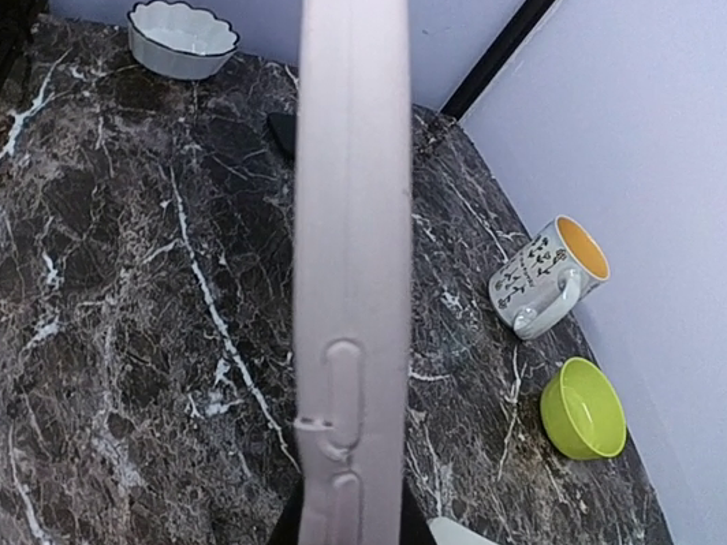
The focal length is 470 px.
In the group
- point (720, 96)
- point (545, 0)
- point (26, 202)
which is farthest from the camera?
point (545, 0)

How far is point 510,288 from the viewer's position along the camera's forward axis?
1.612 feet

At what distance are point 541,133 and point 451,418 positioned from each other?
1.722ft

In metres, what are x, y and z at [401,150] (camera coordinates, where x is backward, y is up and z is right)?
(-0.045, 0.012, 0.004)

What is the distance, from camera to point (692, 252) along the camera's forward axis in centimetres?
50.9

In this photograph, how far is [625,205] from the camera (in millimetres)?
593

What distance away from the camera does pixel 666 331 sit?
533 millimetres

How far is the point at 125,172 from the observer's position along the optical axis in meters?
0.360

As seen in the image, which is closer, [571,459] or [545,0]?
[571,459]

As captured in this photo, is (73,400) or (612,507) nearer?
(73,400)

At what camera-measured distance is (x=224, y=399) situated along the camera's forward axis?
0.973 feet

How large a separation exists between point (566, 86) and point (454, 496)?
0.635m

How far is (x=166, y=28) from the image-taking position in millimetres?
496

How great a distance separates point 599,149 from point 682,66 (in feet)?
0.604

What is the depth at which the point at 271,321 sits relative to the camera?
0.355m

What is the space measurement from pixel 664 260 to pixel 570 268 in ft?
0.744

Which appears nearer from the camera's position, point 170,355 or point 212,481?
point 212,481

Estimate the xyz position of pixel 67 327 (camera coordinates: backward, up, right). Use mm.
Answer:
(-262, -37, -192)

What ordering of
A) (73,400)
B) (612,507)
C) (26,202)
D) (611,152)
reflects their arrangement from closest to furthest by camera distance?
(73,400) → (26,202) → (612,507) → (611,152)

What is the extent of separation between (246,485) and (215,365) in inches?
3.37

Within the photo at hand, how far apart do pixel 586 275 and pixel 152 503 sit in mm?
419

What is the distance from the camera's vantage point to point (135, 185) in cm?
36.0

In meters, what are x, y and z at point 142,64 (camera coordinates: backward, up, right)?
(-0.454, 0.235, -0.250)
